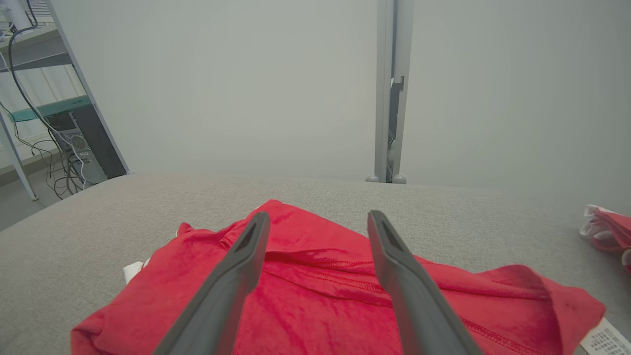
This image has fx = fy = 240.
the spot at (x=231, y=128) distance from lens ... 75.5 cm
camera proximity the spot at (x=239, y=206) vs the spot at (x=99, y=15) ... the spot at (x=239, y=206)
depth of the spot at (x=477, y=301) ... 17.8 cm
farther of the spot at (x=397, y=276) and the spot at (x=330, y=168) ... the spot at (x=330, y=168)
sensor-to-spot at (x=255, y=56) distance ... 63.9 cm
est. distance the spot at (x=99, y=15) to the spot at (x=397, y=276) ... 102.3 cm
